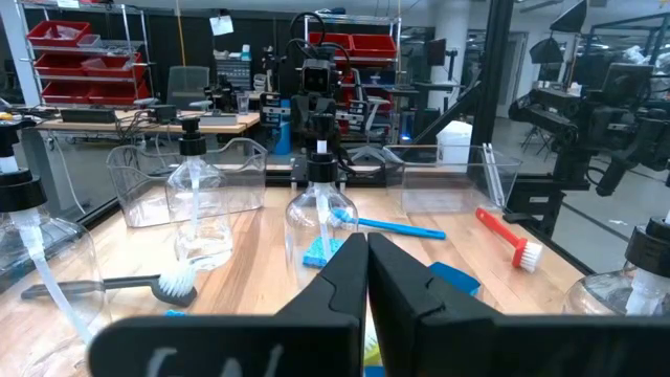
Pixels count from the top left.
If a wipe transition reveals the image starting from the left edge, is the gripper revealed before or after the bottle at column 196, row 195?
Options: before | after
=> after
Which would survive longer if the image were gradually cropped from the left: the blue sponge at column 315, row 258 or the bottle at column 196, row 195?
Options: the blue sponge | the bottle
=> the blue sponge
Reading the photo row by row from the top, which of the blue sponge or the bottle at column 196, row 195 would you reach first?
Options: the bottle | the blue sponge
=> the bottle
